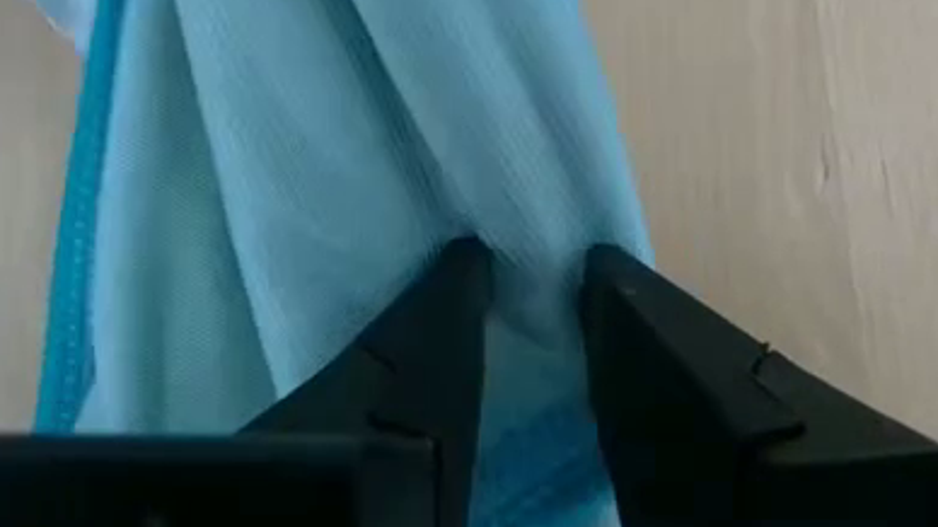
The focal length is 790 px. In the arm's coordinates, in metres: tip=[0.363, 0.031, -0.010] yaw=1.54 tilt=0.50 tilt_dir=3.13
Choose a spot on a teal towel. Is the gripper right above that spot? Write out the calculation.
Teal towel: pixel (523, 204)
Where the gripper would land: (540, 287)
Gap right in the image ≈ -0.002 m
Gap up in the image ≈ 0.012 m
Image right, in the arm's axes = (cos(yaw), sin(yaw)) = (cos(1.54), sin(1.54)) = (0.031, 1.000)
Image up, in the arm's axes = (-sin(yaw), cos(yaw)) = (-1.000, 0.031)
Move = gap right * image right + gap up * image up = -0.002 * (0.031, 1.000) + 0.012 * (-1.000, 0.031) = (-0.012, -0.002) m
New position = tip + move = (0.363, 0.031) + (-0.012, -0.002) = (0.351, 0.029) m
Length of the move = sqrt((-0.012)^2 + (-0.002)^2) = 0.012 m
Lined up (within 0.02 m)? 0.012 < 0.02, so yes
